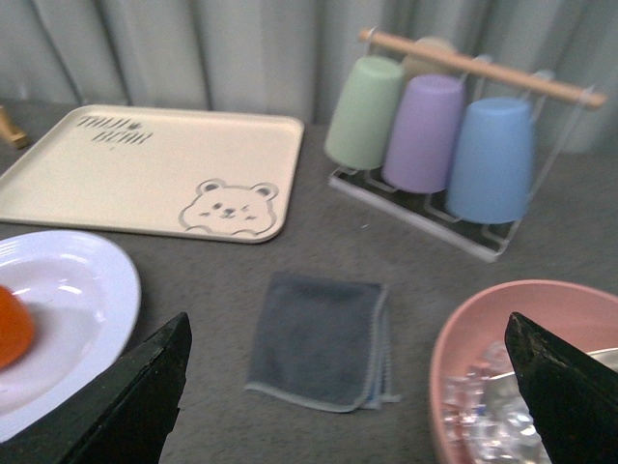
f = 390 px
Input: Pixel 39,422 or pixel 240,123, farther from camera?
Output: Pixel 240,123 is the farther one.
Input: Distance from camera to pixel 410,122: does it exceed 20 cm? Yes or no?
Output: yes
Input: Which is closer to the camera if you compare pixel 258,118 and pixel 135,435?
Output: The closer one is pixel 135,435.
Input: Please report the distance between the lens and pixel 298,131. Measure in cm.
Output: Close to 60.4 cm.
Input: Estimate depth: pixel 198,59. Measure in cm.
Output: Depth: 58.6 cm.
